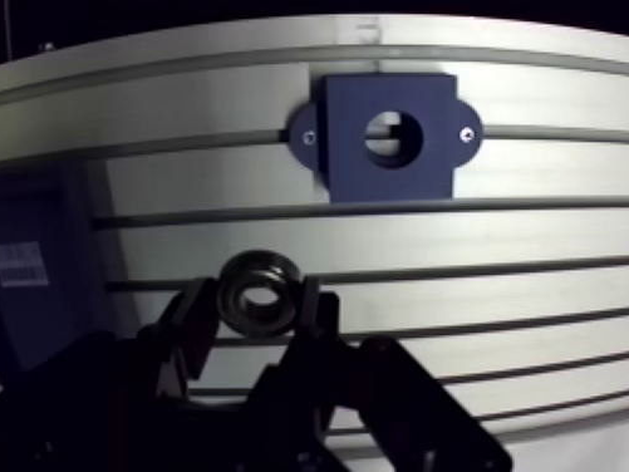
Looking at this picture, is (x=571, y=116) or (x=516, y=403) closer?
(x=571, y=116)

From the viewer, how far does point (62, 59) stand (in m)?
0.27

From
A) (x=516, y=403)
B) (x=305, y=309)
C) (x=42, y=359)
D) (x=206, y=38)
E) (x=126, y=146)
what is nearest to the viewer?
(x=305, y=309)

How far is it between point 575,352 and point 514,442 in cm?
10.6

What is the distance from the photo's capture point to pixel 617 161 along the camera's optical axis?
0.29 metres

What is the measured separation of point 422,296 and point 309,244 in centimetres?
9.0

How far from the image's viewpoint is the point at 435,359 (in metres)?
0.36

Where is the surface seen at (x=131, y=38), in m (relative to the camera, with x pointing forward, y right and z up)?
(0.268, -0.116, 0.124)

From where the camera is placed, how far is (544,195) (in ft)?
1.00

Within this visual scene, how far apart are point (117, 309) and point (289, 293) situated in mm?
219

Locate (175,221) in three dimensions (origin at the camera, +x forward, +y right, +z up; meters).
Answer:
(0.321, -0.096, 0.010)

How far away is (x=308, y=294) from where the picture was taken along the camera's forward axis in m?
0.16

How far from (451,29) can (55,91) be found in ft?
0.86

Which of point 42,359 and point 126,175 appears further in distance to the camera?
point 42,359

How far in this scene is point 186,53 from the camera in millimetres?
272

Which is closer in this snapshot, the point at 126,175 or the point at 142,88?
the point at 142,88

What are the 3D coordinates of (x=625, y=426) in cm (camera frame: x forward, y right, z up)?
(38.6, 31.4, -19.3)

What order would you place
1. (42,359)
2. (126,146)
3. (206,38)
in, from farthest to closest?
1. (42,359)
2. (126,146)
3. (206,38)

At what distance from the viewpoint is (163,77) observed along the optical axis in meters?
0.28

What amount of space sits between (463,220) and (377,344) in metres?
0.21

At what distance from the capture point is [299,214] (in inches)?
12.54

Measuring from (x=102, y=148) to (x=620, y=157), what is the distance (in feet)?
1.20

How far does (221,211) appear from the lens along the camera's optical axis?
1.051ft
